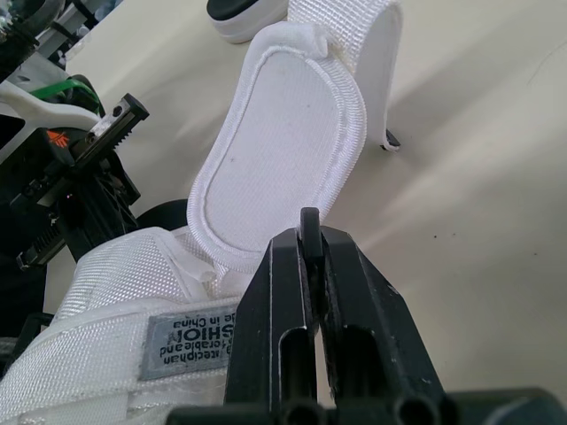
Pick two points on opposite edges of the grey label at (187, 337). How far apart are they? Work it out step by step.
True size ≈ 1.6 cm
Edge pixels: (184, 314), (192, 371)
Apparent size = √((192 − 184)² + (371 − 314)²) = 58 px
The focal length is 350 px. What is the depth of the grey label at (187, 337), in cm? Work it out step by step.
Distance from the camera = focal length × true size / apparent size = 350 × 1.6 / 58 = 9.7 cm
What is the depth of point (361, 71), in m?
0.125
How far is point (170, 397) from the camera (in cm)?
8.8
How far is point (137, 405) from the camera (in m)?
0.087
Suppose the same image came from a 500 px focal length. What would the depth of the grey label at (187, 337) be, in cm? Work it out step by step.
Distance from the camera = focal length × true size / apparent size = 500 × 1.6 / 58 = 13.8 cm
